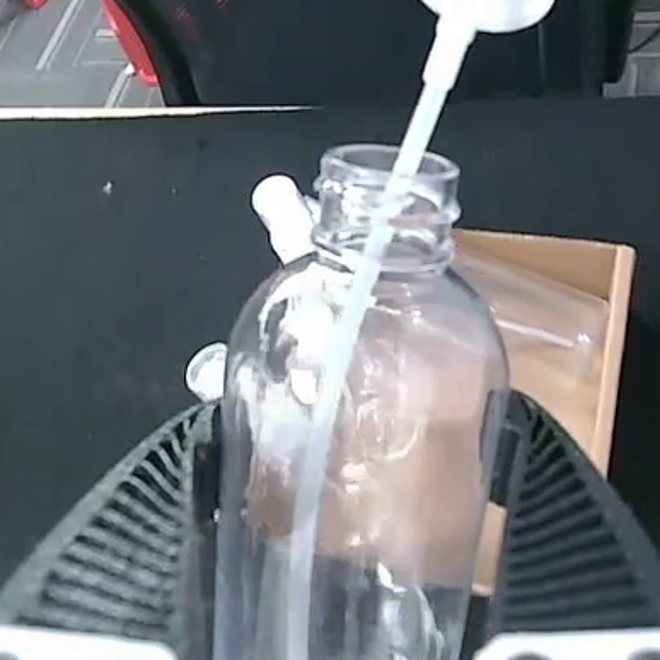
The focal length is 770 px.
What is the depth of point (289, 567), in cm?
12.3
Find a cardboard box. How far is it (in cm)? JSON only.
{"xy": [590, 266], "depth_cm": 34.9}
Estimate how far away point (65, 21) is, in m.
1.696
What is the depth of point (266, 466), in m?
0.120
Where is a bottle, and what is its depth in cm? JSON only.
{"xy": [377, 636], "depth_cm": 12.5}
